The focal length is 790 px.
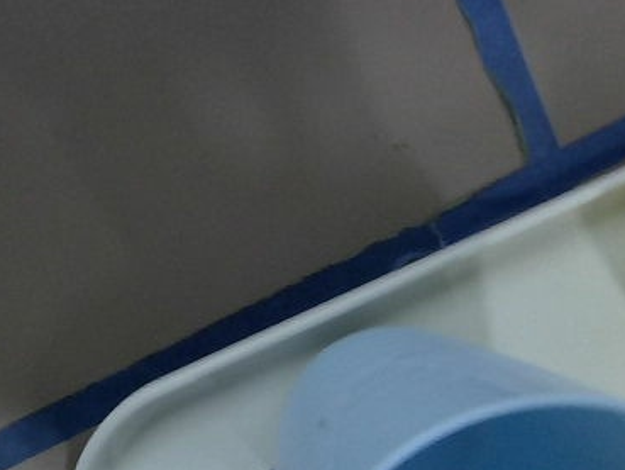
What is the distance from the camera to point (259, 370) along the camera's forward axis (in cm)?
18.7

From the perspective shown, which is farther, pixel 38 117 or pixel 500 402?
pixel 38 117

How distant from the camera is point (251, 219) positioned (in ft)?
0.613

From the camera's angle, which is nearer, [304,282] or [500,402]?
[500,402]

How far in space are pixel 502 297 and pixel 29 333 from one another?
0.114 m

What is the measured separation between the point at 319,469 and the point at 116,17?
10.8 centimetres

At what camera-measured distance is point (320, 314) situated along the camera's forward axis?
183 mm

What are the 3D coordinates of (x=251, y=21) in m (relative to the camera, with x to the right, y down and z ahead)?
(-0.014, -0.049, 0.182)

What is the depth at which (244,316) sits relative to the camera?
0.189 metres

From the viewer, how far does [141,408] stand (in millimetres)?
178

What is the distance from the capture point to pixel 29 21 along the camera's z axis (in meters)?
0.172

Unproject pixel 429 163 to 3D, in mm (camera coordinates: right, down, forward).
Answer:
(28, -17, 193)

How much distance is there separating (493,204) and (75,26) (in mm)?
107

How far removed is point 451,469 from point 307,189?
77 mm

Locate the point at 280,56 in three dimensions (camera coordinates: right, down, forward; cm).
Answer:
(-0.8, -4.1, 18.4)

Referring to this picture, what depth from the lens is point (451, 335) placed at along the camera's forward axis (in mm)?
196

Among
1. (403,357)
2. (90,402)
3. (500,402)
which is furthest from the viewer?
(90,402)

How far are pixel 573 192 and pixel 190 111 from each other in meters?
0.091

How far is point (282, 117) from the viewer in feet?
0.609

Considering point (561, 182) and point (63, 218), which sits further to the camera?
point (561, 182)

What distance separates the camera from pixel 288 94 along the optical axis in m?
0.185

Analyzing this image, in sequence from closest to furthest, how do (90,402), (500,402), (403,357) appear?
(500,402)
(403,357)
(90,402)
